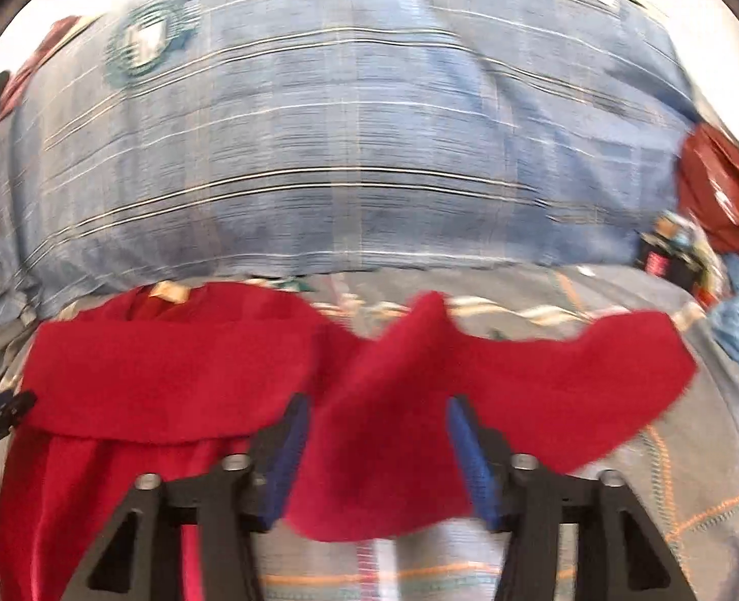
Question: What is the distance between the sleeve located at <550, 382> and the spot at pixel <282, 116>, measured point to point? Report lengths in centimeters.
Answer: 32 centimeters

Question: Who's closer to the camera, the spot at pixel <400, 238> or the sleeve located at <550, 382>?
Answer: the sleeve located at <550, 382>

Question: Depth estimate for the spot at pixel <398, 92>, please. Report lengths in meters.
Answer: 0.26 meters

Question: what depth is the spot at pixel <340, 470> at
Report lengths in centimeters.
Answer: 13 centimeters

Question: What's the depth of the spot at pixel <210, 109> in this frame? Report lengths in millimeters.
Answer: 258 millimeters

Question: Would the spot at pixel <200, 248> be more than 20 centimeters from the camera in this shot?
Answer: yes

